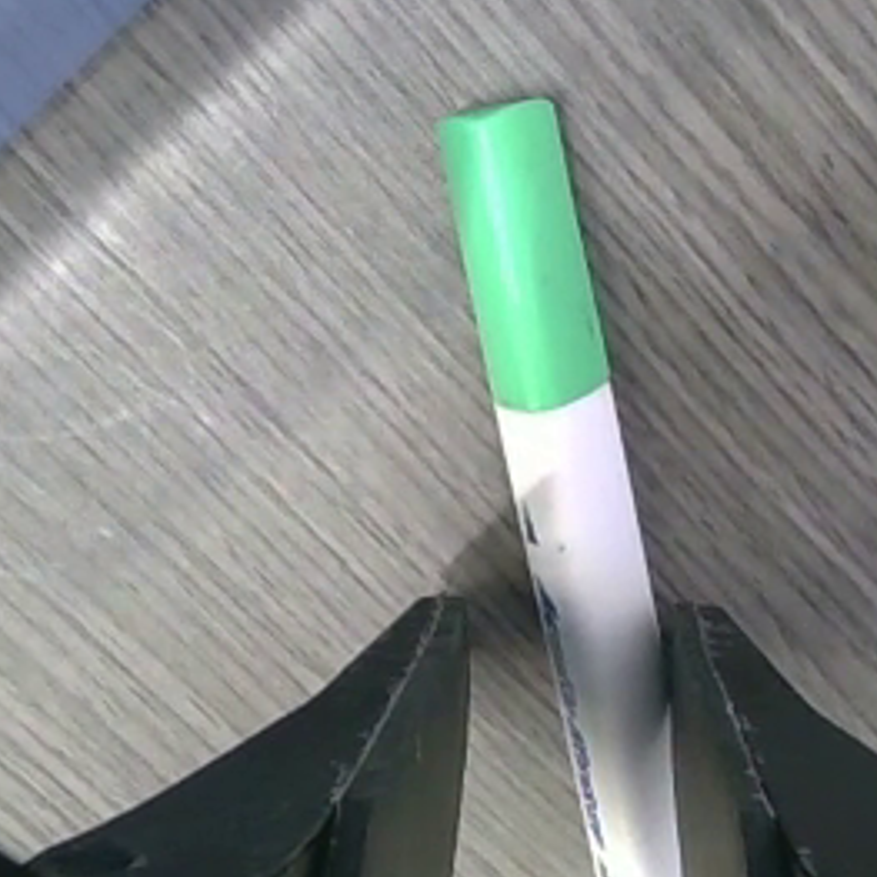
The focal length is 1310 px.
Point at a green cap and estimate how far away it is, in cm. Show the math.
Pixel: (508, 185)
Edges: (494, 109), (555, 409)
Apparent size = sqrt((555 - 494)**2 + (409 - 109)**2) = 306 px
Real size ~ 3.1 cm
Distance from the camera = focal length * real size / apparent size = 1310 * 3.1 / 306 = 13.3 cm
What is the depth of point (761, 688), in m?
0.112
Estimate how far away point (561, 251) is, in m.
0.133
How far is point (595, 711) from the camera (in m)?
0.148
